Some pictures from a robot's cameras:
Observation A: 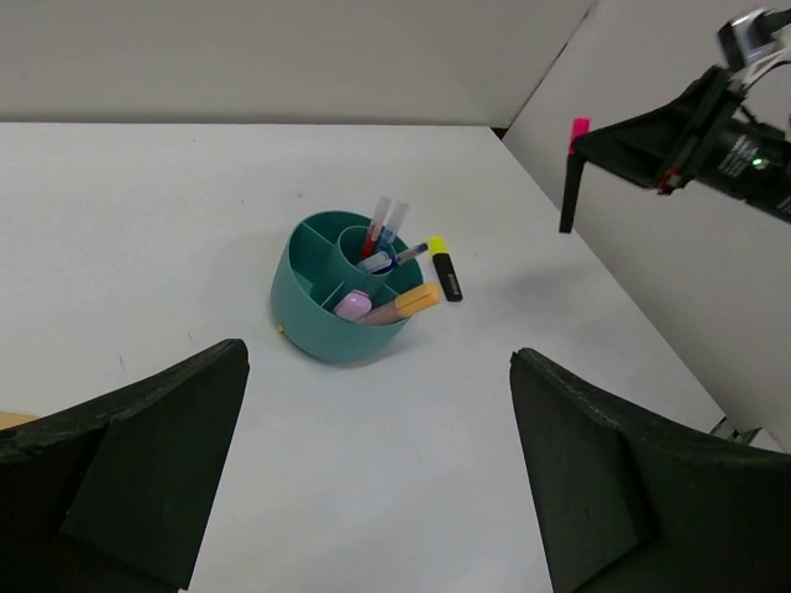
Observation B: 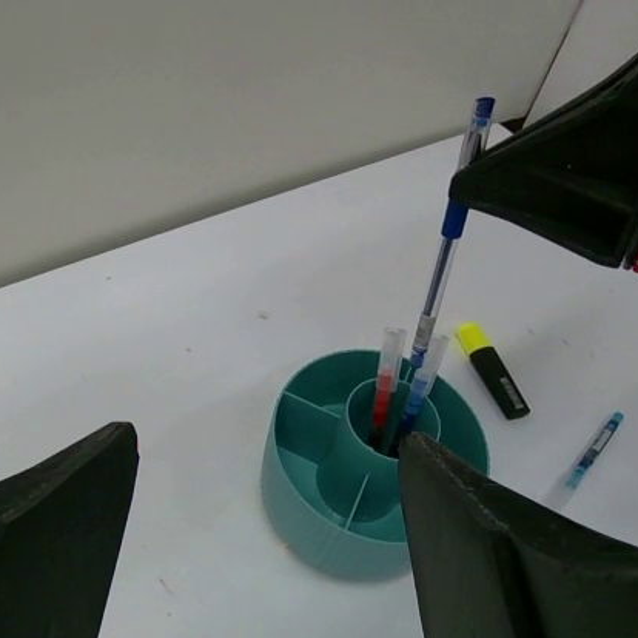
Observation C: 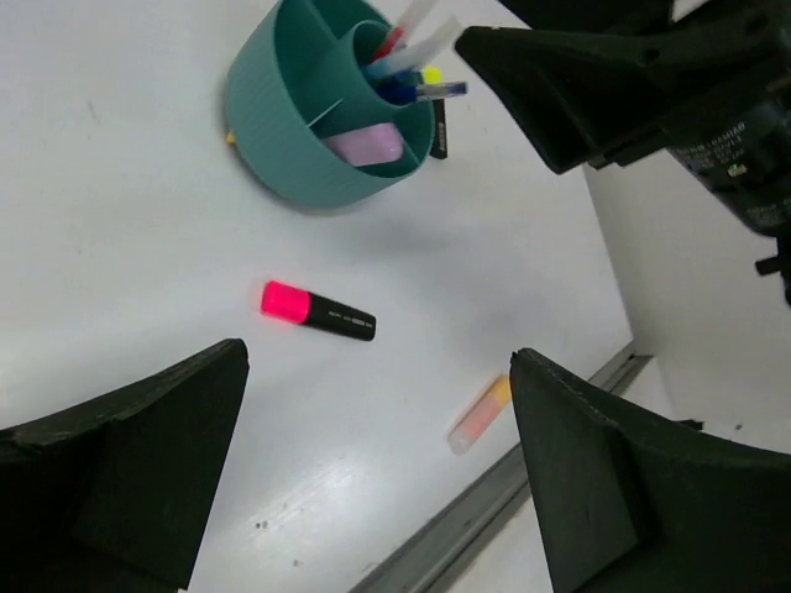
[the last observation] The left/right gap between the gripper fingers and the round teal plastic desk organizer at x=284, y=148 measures 7.1cm to the left.
